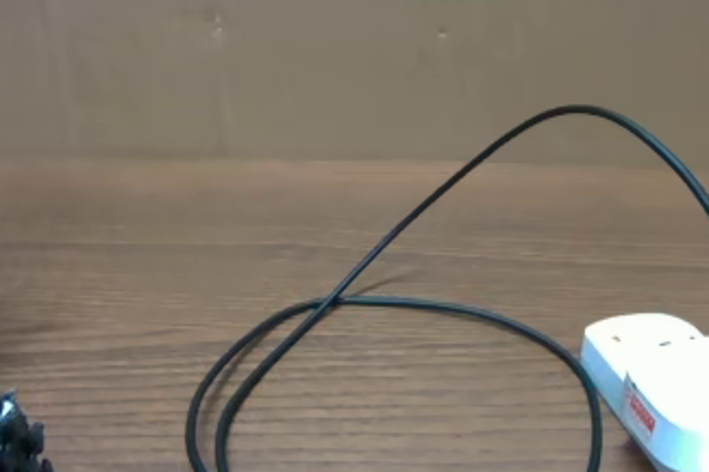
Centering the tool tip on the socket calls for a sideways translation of 11.5cm to the right.
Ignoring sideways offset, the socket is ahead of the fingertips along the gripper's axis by 15.8cm.
